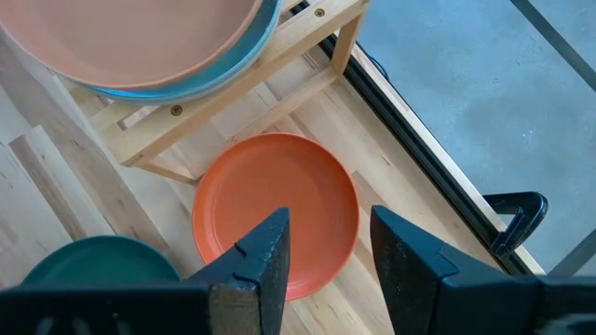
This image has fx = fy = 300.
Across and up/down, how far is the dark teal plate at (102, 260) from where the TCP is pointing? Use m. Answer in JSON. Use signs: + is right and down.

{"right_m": -0.248, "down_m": 0.171}

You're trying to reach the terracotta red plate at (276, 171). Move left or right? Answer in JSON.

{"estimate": "left"}

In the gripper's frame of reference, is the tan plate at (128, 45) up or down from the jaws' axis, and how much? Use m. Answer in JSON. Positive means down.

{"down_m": -0.063}

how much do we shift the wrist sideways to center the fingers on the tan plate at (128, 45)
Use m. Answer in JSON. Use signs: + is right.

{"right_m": -0.134}

